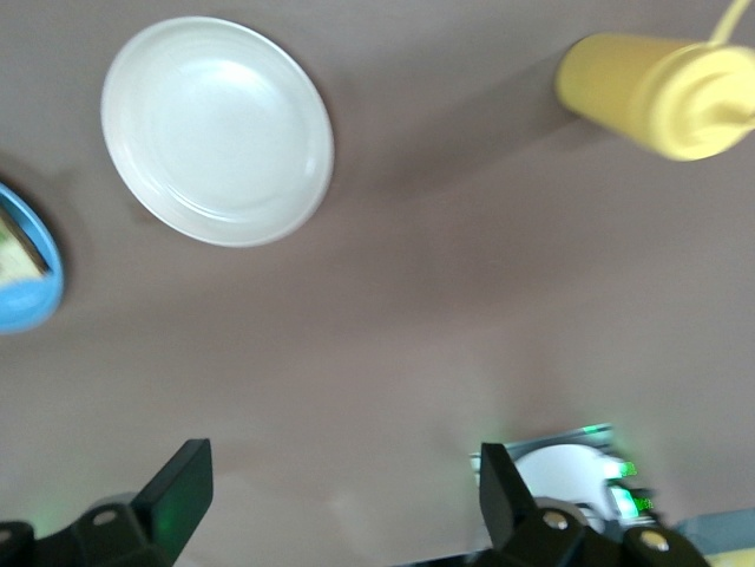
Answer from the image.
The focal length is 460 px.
Next target the cream-white plate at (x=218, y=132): what gripper-frame move gets the fingertips there, in cm? Answer in a sentence. Answer: Move the gripper 13.5 cm to the left, 16.9 cm up and 27.8 cm forward.
